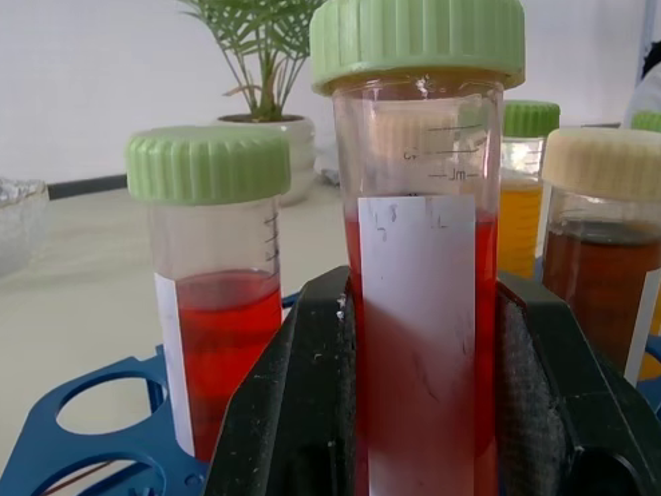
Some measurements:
- camera depth of the point at <197, 439>: 13 cm
- d(the point at <420, 416>, the point at <229, 186>): 6 cm
- range to the point at <606, 380>: 6 cm
- the point at <420, 416> z-depth: 8 cm
